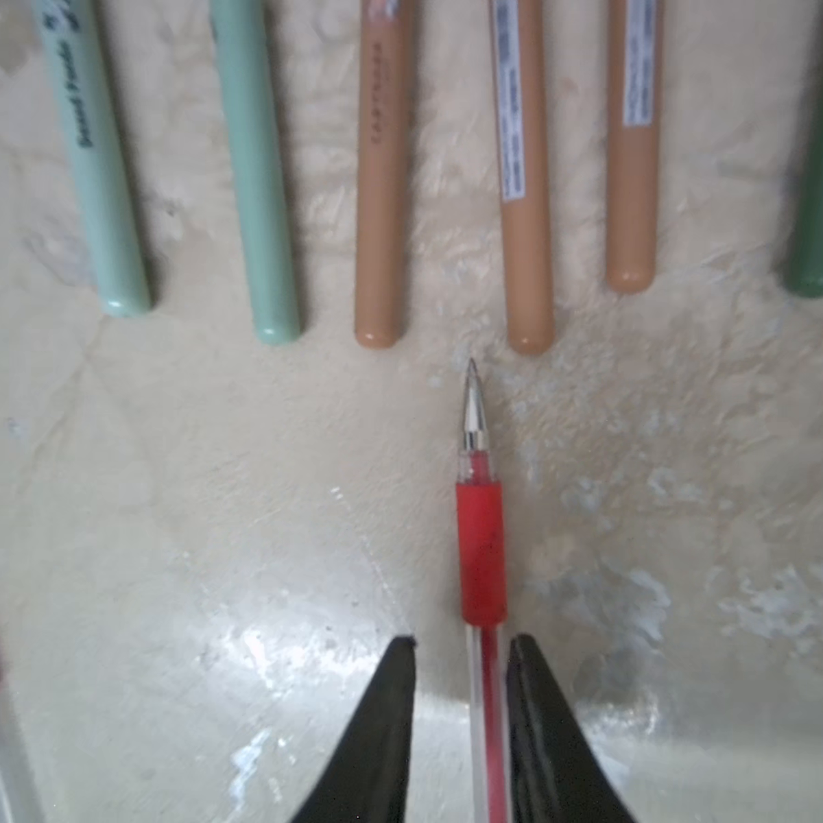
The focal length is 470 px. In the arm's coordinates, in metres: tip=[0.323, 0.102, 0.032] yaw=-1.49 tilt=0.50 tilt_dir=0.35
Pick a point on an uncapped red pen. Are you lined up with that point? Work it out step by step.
Uncapped red pen: pixel (481, 542)
Where the gripper would land: (466, 634)
Offset right in the image ≈ 0.005 m
Offset up in the image ≈ 0.023 m
Image right, in the arm's axes = (cos(yaw), sin(yaw)) = (cos(-1.49), sin(-1.49)) = (0.081, -0.997)
Image up, in the arm's axes = (-sin(yaw), cos(yaw)) = (0.997, 0.081)
Move = offset right · image right + offset up · image up = 0.005 · (0.081, -0.997) + 0.023 · (0.997, 0.081) = (0.023, -0.003) m
Goal = tip + move = (0.323, 0.102) + (0.023, -0.003) = (0.346, 0.099) m
Length of the move = √(0.023² + (-0.003)²) = 0.023 m
Lined up (within 0.02 m)? 0.023 ≥ 0.02, so no
